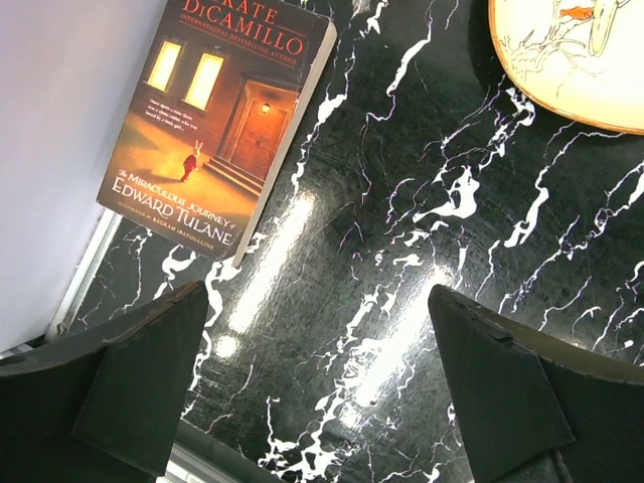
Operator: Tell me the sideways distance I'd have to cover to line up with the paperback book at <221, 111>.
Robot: I need to move sideways to line up with the paperback book at <221, 111>, and the move is 76 millimeters to the left.
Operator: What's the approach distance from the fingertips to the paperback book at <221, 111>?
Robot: Ignoring sideways offset, the paperback book at <221, 111> is ahead of the fingertips along the gripper's pointing direction by 187 millimeters.
